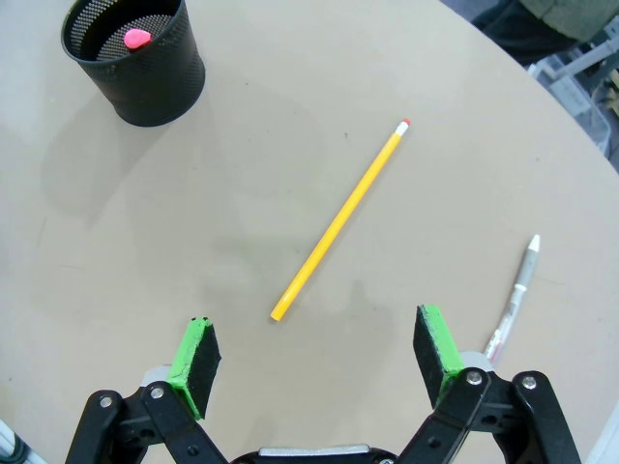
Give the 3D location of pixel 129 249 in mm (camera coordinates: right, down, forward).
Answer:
(-131, 7, 230)

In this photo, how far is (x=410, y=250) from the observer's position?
259 millimetres

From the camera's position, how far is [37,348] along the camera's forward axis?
211 mm

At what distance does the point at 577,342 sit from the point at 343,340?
259mm

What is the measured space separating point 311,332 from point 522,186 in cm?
23.0

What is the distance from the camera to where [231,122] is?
9.80 inches

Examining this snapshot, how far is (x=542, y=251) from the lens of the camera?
0.914 feet

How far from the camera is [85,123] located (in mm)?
232

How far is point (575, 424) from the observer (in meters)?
0.273

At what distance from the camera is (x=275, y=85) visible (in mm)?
256

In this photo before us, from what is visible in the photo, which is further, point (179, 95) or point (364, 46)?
point (364, 46)

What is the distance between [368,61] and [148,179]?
20.2 cm

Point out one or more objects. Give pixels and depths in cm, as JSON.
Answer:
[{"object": "yellow pencil", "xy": [338, 222], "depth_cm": 24.8}, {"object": "pink-tipped pen", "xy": [139, 38], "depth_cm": 14.9}, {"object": "white pen", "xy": [515, 294], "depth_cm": 26.4}]

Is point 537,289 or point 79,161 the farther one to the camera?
point 537,289

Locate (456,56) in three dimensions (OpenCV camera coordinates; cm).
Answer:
(14.0, -17.6, 28.4)

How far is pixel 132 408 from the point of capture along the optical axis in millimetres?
85

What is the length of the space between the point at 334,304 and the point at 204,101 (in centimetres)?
18.1
